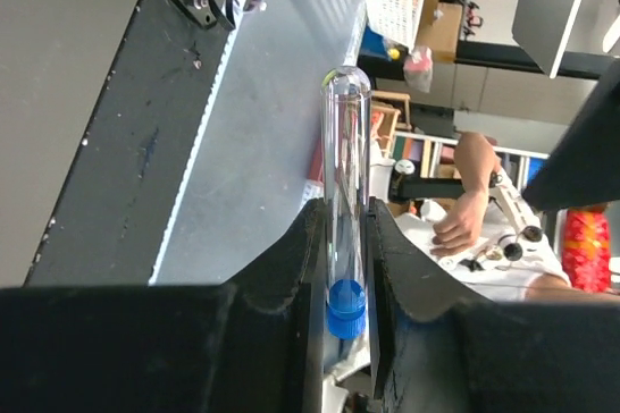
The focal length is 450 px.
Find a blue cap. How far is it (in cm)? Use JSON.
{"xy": [346, 296], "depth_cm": 13.3}
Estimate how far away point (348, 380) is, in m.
1.052
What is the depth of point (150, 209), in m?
0.361
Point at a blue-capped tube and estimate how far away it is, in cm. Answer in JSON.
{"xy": [346, 89], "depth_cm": 10.5}
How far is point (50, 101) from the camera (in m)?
0.261
